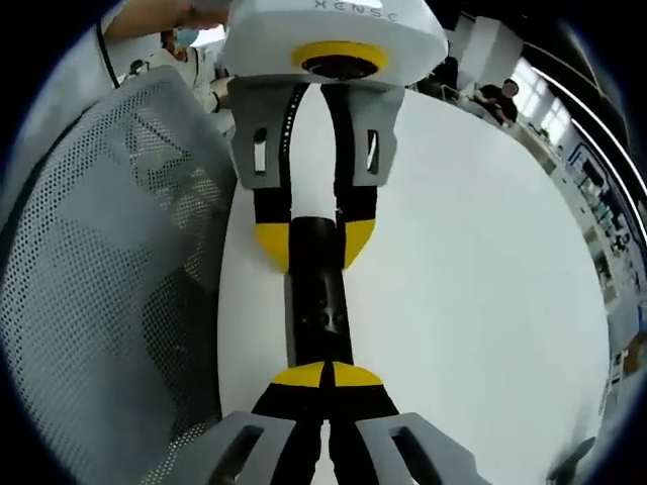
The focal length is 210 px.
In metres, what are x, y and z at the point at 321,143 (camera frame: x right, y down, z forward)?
(-0.004, -0.153, 0.261)

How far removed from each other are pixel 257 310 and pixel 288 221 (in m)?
0.073

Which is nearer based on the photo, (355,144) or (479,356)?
(355,144)

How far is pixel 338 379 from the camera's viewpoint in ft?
0.281

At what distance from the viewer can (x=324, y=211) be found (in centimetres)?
20.7

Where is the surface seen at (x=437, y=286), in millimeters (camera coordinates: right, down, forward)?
(107, 28, 183)

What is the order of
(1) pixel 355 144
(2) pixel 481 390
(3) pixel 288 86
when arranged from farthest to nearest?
(2) pixel 481 390, (1) pixel 355 144, (3) pixel 288 86

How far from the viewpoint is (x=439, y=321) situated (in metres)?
0.167

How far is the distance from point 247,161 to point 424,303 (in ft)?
0.587

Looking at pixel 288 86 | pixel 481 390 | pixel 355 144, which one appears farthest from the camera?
pixel 481 390

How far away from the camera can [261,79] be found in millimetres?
74

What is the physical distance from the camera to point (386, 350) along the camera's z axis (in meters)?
0.153

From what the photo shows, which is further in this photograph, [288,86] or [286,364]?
[286,364]

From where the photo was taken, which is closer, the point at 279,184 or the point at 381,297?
the point at 279,184

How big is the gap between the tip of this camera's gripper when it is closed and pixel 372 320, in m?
0.044

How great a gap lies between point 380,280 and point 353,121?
12.8 cm

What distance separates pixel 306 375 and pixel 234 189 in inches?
8.57

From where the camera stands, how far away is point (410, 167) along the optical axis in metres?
0.263

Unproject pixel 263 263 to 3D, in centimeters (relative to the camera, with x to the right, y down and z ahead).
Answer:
(-5.2, 0.5, 17.5)

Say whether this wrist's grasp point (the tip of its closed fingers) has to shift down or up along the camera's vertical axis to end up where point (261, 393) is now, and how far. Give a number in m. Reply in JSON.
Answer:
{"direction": "down", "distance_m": 0.045}

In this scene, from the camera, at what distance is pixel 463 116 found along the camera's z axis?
18.67 inches

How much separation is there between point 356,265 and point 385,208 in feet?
0.257

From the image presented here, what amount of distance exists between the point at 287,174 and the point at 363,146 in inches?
2.04

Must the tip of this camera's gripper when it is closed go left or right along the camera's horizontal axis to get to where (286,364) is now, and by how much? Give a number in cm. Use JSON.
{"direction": "left", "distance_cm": 3.9}

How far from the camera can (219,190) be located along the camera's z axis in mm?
209

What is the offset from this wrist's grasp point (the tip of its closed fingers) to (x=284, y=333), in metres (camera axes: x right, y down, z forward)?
(-0.042, 0.003, 0.023)

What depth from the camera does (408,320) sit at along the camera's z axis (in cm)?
16.5
